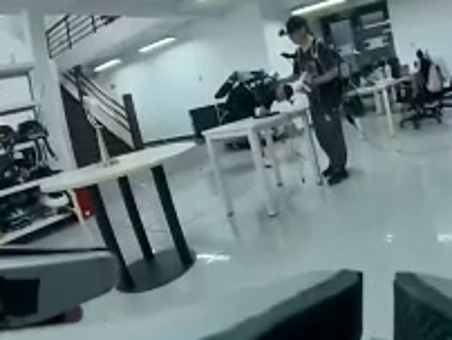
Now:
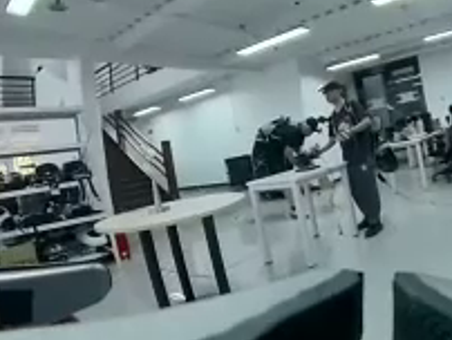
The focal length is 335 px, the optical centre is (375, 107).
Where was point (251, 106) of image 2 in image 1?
[214, 55]
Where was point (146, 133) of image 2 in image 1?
[108, 88]
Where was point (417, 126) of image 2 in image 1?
[384, 71]
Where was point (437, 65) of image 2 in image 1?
[406, 11]
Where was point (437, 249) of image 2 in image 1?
[400, 195]
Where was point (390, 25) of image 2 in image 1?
out of view
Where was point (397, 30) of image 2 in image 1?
out of view
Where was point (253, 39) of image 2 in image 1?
out of view
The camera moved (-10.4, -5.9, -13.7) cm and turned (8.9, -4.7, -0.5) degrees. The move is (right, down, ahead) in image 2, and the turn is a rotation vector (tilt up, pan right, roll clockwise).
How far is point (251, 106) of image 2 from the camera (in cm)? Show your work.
Same point in image 1: (214, 55)
Lens distortion: too large to triangulate
Depth: about 490.9 cm
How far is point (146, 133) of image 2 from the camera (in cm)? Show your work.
Same point in image 1: (108, 88)
Lens distortion: too large to triangulate
Depth: about 550.8 cm
